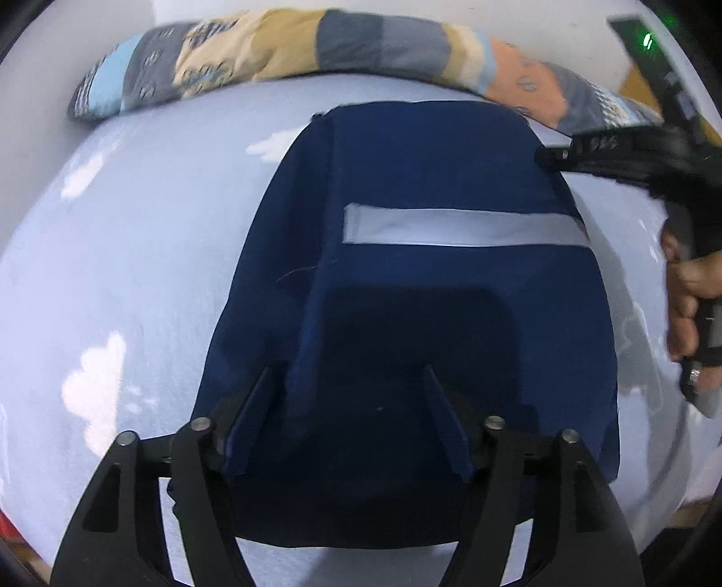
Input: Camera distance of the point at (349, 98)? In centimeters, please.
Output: 33.0 centimeters
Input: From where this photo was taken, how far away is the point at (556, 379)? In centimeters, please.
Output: 10.0 centimeters
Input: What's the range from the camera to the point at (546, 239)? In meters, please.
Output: 0.126 meters
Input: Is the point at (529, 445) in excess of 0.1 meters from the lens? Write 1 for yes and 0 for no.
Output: 0
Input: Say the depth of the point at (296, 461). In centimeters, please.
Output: 9.6 centimeters
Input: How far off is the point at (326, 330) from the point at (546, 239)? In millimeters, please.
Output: 131 millimeters
